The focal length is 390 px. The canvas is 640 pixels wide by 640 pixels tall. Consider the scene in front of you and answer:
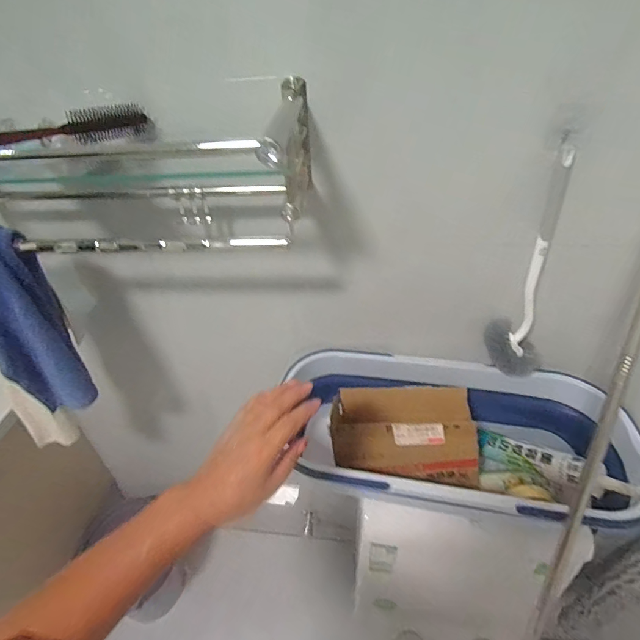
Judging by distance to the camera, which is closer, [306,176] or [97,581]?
[97,581]

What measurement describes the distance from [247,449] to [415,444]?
1.111 ft

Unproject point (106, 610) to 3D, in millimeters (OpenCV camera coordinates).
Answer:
(-180, 242, 331)

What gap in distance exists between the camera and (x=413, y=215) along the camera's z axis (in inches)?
28.38

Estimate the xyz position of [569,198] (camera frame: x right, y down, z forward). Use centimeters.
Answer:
(41.2, -20.4, 65.6)

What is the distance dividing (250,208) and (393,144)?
299mm

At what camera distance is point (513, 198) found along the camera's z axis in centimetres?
68.0

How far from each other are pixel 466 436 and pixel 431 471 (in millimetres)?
86

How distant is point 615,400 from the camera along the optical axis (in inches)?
18.26

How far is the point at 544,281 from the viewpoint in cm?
71.4

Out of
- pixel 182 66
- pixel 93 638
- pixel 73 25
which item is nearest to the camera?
pixel 93 638

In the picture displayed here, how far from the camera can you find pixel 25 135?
15.14 inches

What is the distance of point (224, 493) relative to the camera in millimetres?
377

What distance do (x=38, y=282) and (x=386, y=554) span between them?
0.725 meters

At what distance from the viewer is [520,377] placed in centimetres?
68.9

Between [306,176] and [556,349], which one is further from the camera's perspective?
[556,349]

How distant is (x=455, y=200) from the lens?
0.705 metres

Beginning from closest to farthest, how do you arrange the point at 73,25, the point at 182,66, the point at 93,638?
1. the point at 93,638
2. the point at 182,66
3. the point at 73,25

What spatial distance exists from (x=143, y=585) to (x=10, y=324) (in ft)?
1.259

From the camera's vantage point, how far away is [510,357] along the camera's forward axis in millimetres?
675

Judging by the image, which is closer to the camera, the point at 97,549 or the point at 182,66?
the point at 97,549

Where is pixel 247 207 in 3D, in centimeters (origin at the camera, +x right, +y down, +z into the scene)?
(-10.9, -17.0, 56.2)

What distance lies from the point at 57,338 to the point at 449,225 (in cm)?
68.2
